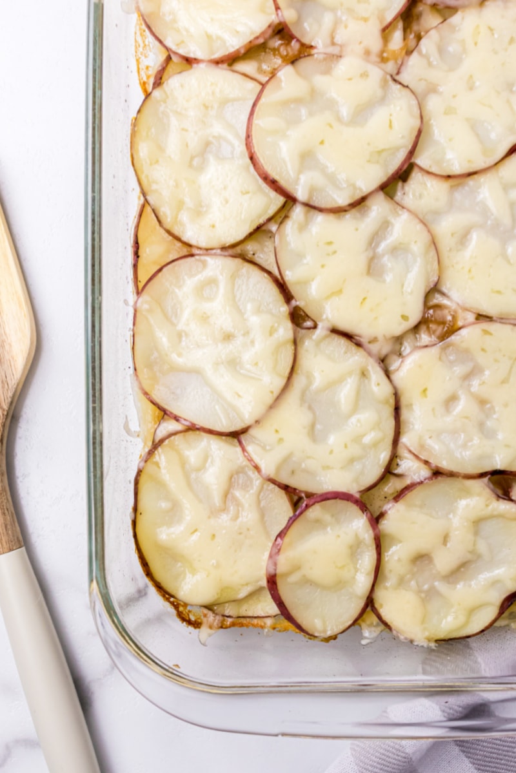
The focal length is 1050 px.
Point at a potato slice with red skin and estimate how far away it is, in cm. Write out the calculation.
Position in the image: (212, 341)
Endpoints: (201, 254), (224, 433)
Span in pixels = sqrt((224 - 201)^2 + (433 - 254)^2) = 180 px
Physical span ≈ 6.2 cm
Distance from the camera = focal length * physical span / span in pixels = 1050 * 6.2 / 180 = 36.2 cm
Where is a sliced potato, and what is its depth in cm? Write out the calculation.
Position in the image: (200, 158)
Endpoints: (185, 71), (217, 247)
Span in pixels = sqrt((217 - 185)^2 + (247 - 71)^2) = 179 px
Physical span ≈ 6.2 cm
Distance from the camera = focal length * physical span / span in pixels = 1050 * 6.2 / 179 = 36.4 cm
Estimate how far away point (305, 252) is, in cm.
36.0
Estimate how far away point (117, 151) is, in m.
0.386
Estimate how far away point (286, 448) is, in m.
0.360
